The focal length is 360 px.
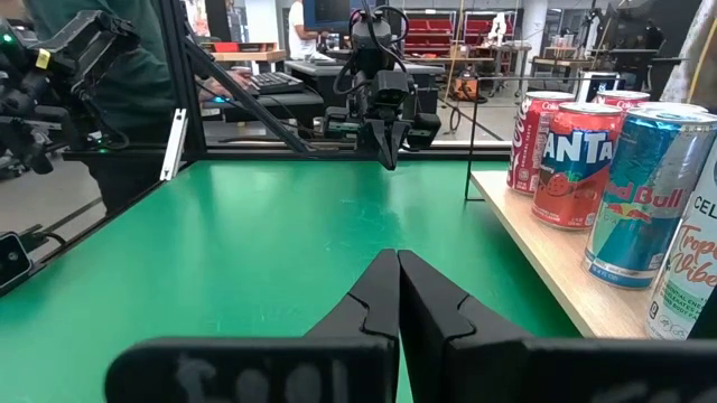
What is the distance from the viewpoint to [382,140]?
54.5 centimetres

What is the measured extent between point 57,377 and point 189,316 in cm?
10.6

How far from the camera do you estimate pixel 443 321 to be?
6.5 cm

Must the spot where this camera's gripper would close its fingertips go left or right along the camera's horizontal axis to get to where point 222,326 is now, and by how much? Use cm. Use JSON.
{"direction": "left", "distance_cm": 14.3}

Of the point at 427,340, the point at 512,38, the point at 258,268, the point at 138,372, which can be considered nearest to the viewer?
the point at 138,372

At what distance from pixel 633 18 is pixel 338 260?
4.563 meters

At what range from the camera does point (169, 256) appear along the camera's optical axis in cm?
46.1

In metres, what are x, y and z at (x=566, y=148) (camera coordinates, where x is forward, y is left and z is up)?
(0.360, -0.205, 0.055)

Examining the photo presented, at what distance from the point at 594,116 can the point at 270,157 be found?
2.124 ft

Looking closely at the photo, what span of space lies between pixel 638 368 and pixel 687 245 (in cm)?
26.5

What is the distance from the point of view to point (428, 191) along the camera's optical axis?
0.653 metres

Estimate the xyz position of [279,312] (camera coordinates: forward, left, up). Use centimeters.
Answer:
(36.7, 8.1, -11.1)

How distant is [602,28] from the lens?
3730 millimetres

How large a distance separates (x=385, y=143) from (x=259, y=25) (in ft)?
11.894

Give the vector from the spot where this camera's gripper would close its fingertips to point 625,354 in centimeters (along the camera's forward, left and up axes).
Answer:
(-7.4, -1.5, 0.4)

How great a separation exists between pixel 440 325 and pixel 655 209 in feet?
0.977

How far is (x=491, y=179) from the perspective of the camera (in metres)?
0.537

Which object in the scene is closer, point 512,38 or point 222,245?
point 222,245

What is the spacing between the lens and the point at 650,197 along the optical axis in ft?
0.894

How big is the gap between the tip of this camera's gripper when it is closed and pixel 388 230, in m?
0.417

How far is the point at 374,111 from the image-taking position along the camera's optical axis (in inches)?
21.72

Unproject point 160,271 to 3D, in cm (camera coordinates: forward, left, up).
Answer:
(43.0, 23.7, -8.1)

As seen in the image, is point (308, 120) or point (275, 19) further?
point (275, 19)

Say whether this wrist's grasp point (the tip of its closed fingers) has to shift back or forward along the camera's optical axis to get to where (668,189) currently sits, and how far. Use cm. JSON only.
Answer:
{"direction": "forward", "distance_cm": 15.8}

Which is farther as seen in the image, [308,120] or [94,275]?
[308,120]

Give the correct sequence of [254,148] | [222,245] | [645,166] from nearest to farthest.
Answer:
[645,166], [222,245], [254,148]

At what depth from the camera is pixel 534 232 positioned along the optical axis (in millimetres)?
389
